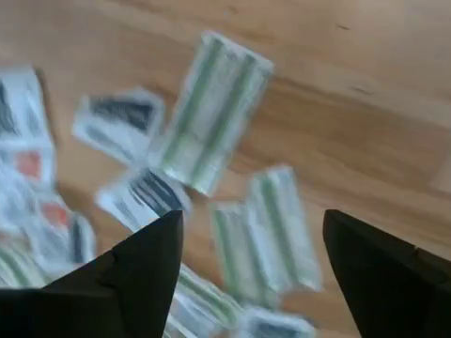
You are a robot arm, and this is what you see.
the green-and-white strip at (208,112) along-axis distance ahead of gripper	0.08 meters
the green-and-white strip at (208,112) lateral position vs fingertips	left by 0.02 meters
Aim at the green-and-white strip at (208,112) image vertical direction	up
